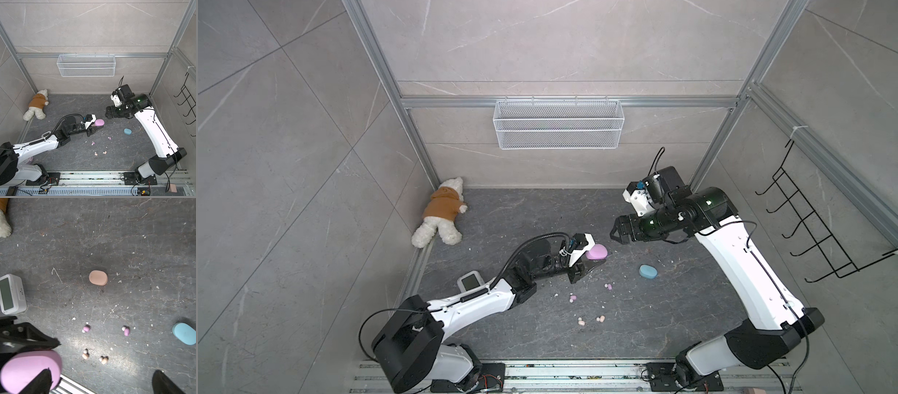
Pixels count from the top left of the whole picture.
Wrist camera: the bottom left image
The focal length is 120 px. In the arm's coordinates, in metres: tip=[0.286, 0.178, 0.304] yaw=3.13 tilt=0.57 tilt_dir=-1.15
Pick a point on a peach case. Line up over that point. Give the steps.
Peach case: at (98, 278)
Spot straight below the gripper: (125, 328)
Offset right in the picture ≈ -0.081 m
Offset up in the picture ≈ 0.146 m
Picture right, in the arm's axes = (cos(yaw), sin(yaw)) = (cos(3.13), sin(3.13)) = (-1.000, 0.012)
Picture up, in the arm's axes = (-sin(yaw), cos(yaw)) = (-0.012, -1.000)
Move = offset right × picture right + offset up × picture up = -0.081 × (-1.000, 0.012) + 0.146 × (-0.012, -1.000) = (0.079, -0.147) m
Goal = tip + move = (0.286, 0.178) + (0.079, -0.147) = (0.365, 0.031) m
Length of the move = √(0.079² + (-0.147)²) = 0.167 m
Already lined up (within 0.02 m)? 0.167 ≥ 0.02, so no
